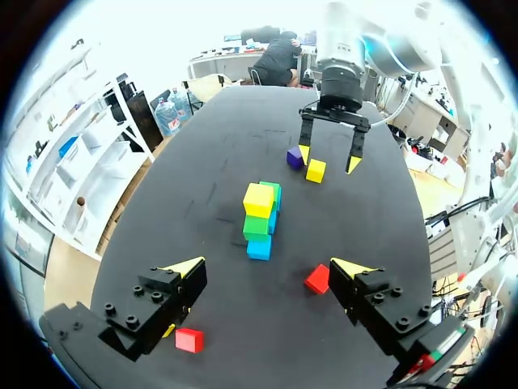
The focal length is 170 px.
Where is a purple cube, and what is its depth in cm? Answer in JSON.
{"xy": [294, 157], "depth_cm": 32.6}
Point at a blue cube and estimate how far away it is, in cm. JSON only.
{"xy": [257, 250], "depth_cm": 22.1}
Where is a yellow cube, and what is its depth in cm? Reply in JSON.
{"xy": [257, 202], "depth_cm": 19.5}
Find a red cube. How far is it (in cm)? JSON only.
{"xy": [317, 281], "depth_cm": 19.5}
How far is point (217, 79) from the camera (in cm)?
120.7
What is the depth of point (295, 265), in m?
0.237
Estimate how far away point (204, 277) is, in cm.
10.0
